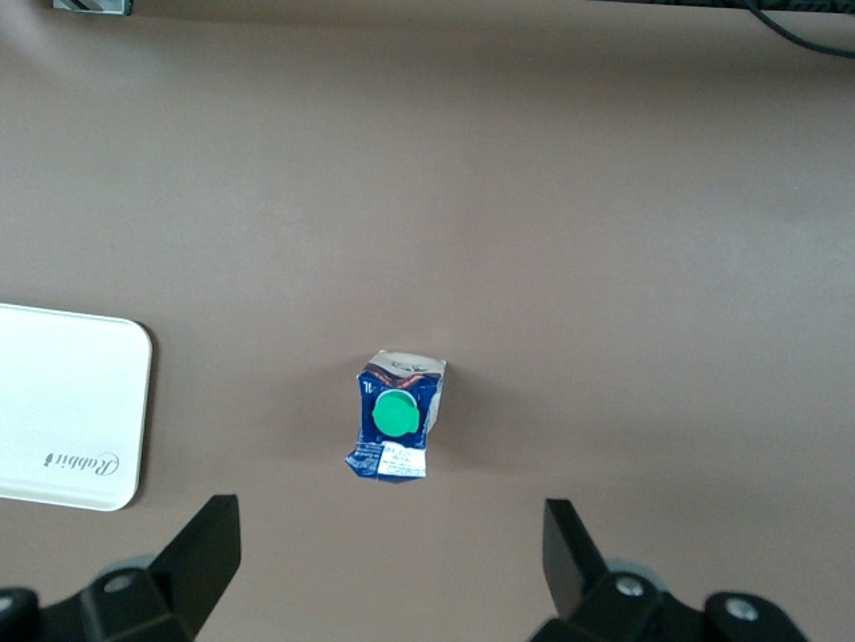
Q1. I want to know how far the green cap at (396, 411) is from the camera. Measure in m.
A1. Somewhere near 0.384 m.

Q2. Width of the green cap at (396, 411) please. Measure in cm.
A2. I'd estimate 3.2 cm.

